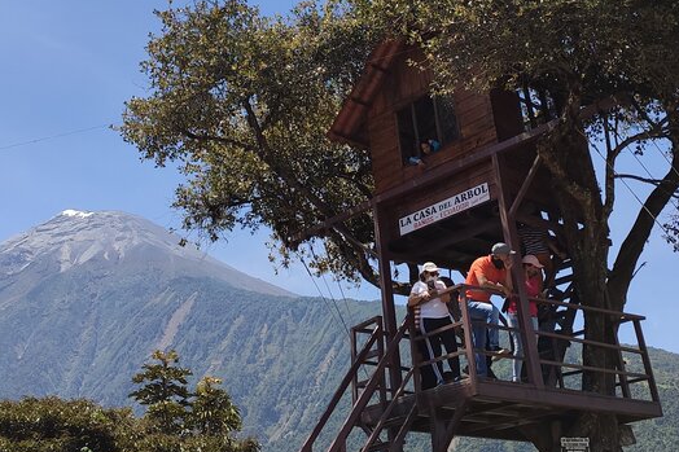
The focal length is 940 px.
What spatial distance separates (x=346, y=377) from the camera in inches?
682

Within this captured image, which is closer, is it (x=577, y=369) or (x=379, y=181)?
(x=577, y=369)

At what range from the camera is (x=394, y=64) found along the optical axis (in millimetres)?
19642

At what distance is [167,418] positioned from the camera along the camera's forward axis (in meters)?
28.2

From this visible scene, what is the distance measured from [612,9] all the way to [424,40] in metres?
4.54

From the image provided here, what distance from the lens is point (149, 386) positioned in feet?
97.6

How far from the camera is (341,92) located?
2190 cm

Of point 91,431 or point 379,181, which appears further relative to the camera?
point 91,431

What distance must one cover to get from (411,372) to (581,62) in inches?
237

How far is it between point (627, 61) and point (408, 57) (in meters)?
4.72

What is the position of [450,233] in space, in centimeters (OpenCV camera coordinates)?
(229, 16, 1960)

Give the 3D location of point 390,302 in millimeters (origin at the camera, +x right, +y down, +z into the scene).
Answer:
(1004, 1502, 18573)

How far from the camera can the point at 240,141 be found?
68.4 feet

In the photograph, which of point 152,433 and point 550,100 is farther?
point 152,433

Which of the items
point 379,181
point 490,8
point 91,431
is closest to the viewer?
point 490,8

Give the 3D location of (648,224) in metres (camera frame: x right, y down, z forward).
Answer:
(6.05, -0.02, 18.72)

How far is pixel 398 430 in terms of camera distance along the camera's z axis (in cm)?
1586

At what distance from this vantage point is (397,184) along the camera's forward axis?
19062 mm

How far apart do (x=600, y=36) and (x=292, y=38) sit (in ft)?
24.1

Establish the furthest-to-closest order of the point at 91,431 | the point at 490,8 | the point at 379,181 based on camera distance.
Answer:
the point at 91,431 > the point at 379,181 > the point at 490,8

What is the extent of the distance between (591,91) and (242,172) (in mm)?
8476

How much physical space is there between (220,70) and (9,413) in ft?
37.9

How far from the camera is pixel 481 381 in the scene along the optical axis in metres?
14.4
